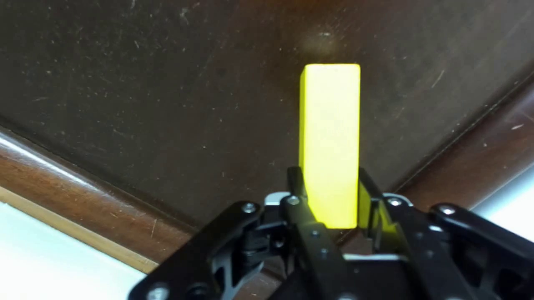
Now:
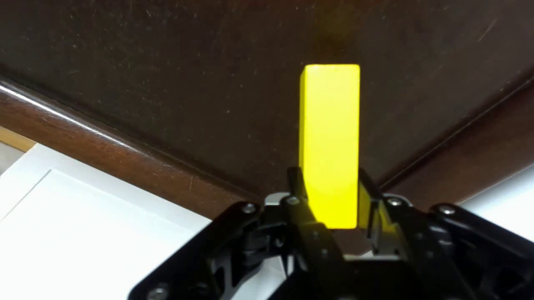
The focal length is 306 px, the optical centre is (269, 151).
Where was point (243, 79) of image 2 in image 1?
[223, 113]
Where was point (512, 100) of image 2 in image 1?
[463, 140]
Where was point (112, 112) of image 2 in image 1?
[75, 145]
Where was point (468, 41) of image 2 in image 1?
[424, 86]
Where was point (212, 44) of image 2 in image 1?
[197, 78]
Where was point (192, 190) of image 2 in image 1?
[154, 235]
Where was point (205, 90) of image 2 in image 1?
[182, 124]
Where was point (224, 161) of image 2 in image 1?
[192, 203]
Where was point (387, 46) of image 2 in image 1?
hidden
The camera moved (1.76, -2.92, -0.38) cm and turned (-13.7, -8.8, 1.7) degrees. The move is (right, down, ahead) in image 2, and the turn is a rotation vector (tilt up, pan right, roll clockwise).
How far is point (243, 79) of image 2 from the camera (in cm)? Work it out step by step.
Match in image 1: (223, 113)
Lens distortion: small
Without the rotation = (223, 113) rotated by (13.7, 8.8, -1.7) degrees = (267, 36)
Parallax in y = 36 - 79 = -43 px
Pixels from centre = 36 - 151 = -115 px
Depth = (focal length × move down - pixels from centre × move ahead) / parallax = (306 × (-2.92) - (-115) × (-0.38)) / (-43) = (-893.52 - 43.7) / (-43) = -937.22 / (-43) = 21.8 cm
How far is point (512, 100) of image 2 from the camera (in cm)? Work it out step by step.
Match in image 1: (463, 140)
Lens distortion: small
Without the rotation = (463, 140) rotated by (13.7, 8.8, -1.7) degrees = (546, 51)
Parallax in y = 51 - 100 = -49 px
Pixels from centre = 51 - 151 = -100 px
Depth = (focal length × move down - pixels from centre × move ahead) / parallax = (306 × (-2.92) - (-100) × (-0.38)) / (-49) = (-893.52 - 38) / (-49) = -931.52 / (-49) = 19.0 cm
